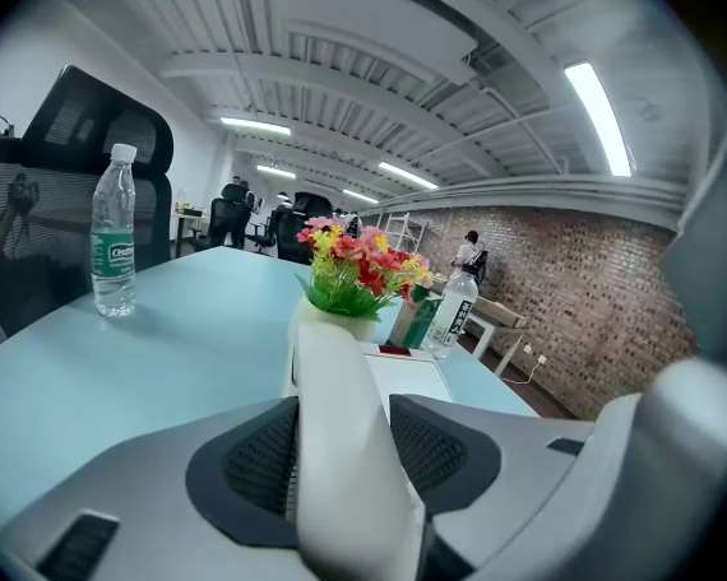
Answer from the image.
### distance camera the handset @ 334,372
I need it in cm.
10.9 cm.

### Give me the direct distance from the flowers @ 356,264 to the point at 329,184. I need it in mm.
5251 mm.

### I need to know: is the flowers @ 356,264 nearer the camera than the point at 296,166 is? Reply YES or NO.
YES.

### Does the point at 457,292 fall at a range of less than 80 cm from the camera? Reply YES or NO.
YES.

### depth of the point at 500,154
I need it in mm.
2367 mm.

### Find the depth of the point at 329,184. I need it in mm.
4592 mm.

